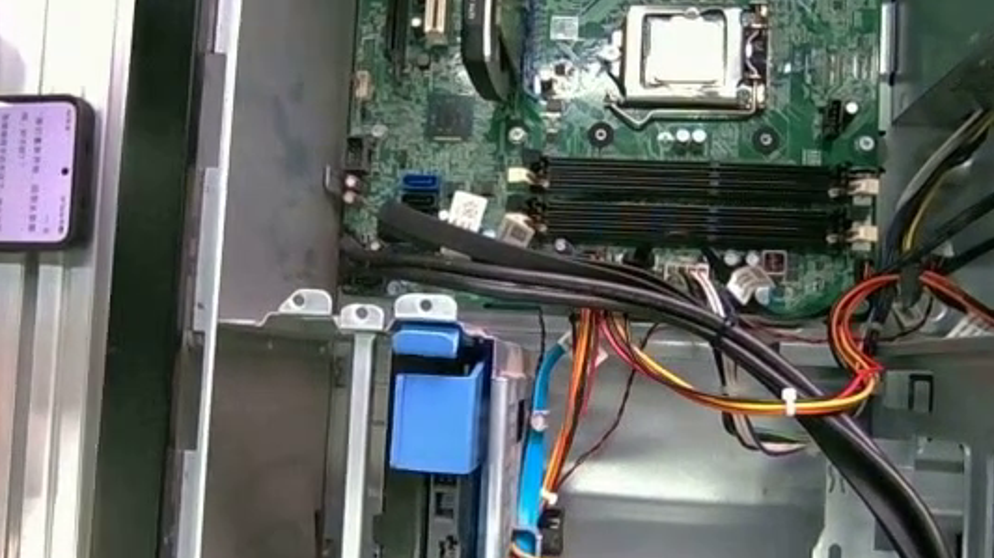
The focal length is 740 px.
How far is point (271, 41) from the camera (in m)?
0.27
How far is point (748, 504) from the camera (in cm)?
34.3
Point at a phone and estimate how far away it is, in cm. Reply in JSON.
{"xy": [6, 168], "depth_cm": 37.4}
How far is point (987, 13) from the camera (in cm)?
25.5
